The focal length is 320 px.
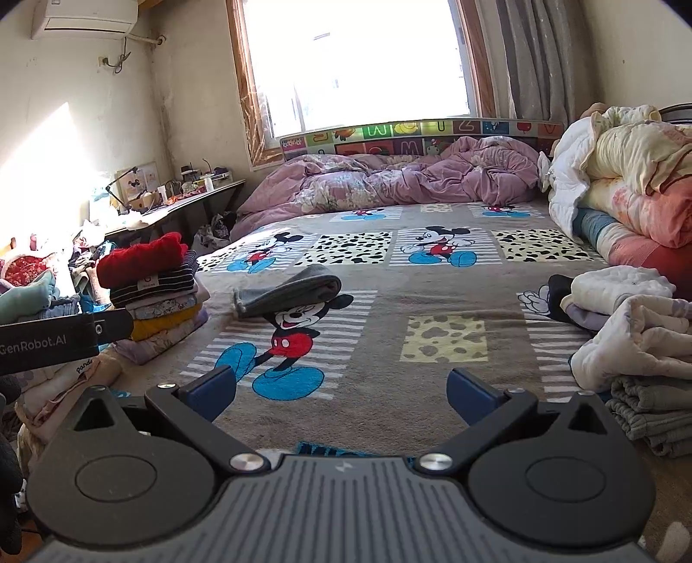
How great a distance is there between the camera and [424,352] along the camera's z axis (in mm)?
497

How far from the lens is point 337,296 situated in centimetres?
71.1

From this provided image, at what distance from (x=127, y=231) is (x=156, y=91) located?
1400mm

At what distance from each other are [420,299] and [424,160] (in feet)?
4.069

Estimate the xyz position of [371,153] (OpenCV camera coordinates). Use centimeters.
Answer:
(17.6, -79.2, 172.7)

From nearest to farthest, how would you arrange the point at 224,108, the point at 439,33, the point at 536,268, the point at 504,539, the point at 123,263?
the point at 504,539
the point at 123,263
the point at 536,268
the point at 439,33
the point at 224,108

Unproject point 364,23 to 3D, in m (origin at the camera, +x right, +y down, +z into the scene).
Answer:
(0.142, -1.598, 1.419)

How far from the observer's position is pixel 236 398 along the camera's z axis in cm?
44.9

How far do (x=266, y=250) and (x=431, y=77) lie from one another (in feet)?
4.721

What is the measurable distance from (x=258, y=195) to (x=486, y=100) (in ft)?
4.680

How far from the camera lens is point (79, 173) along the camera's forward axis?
4.330ft

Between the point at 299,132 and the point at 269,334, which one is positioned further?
the point at 299,132

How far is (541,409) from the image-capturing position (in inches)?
2.91

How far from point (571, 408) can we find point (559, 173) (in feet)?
4.085

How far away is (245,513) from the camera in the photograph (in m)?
0.042

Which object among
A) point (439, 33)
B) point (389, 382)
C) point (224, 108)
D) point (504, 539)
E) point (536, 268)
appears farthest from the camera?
point (224, 108)

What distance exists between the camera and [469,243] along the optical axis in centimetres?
88.7

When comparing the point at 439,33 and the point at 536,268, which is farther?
the point at 439,33

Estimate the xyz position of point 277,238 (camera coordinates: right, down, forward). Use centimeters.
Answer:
(-24.4, -20.5, 122.0)

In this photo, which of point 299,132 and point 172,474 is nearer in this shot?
point 172,474

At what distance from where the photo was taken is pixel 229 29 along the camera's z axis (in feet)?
4.965

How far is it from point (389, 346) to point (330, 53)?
183.6 centimetres

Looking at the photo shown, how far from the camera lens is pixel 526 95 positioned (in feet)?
4.292
